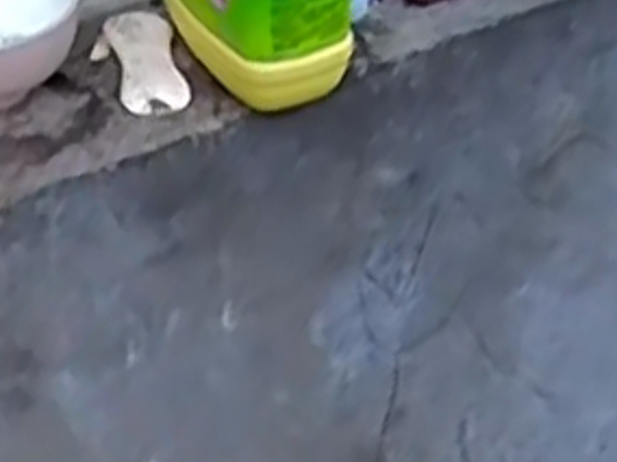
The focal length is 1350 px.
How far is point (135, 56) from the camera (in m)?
0.747
